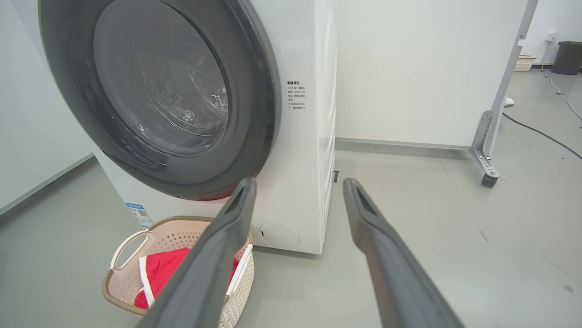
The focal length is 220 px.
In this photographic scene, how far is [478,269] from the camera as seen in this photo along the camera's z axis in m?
0.548

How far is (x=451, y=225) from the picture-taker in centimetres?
67.4

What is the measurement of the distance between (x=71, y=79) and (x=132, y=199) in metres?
0.331

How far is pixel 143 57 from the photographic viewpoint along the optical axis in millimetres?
416

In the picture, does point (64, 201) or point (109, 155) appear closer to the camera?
point (109, 155)

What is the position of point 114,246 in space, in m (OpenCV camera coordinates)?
(-0.563, 0.217, 0.700)

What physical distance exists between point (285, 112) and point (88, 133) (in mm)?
447

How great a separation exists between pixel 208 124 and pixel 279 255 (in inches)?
15.61

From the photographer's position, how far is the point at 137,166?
19.66 inches

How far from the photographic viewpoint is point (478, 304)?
1.580 ft

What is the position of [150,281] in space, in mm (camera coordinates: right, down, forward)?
(-301, 221, 471)

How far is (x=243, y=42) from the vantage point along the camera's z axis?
0.290 meters

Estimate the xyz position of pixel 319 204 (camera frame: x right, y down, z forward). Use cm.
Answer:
(6.6, 5.6, 49.0)

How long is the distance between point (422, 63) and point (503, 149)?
0.653 m

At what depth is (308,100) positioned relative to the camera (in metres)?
0.361

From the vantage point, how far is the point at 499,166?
0.902 m

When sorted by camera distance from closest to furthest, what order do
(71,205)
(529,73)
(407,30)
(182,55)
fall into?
(182,55)
(407,30)
(71,205)
(529,73)

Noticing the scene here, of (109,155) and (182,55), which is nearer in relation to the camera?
(182,55)

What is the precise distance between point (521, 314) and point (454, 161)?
0.662 metres

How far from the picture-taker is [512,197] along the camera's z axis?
74.5 centimetres

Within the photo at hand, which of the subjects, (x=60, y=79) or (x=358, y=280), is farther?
(x=358, y=280)

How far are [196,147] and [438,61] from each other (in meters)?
0.829

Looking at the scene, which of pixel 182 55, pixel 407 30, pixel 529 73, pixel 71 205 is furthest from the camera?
pixel 529 73
